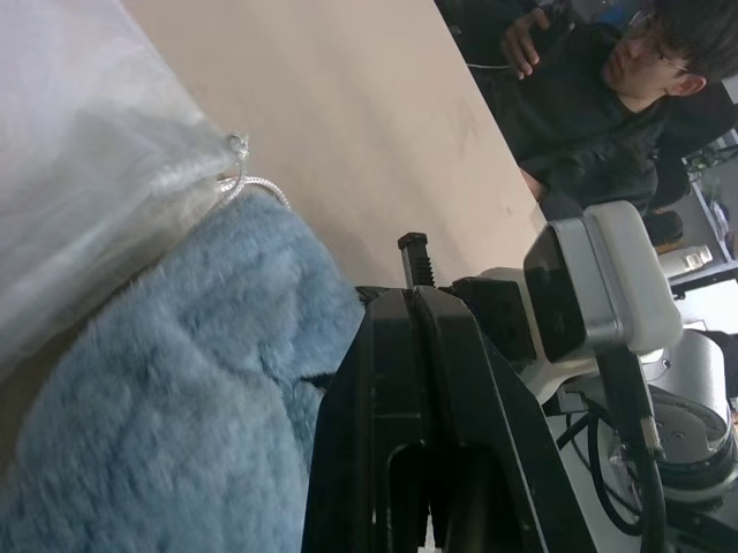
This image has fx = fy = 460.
**Not the pixel distance, the real one: how far is point 703,459 from point 439,69 (centimeters)?**
41.6 cm

**quick check: point 280,116 or point 441,525 closer to cam?**
Point 441,525

**Given point 103,112 and point 439,69, return the one farther from the camera.**
Point 439,69

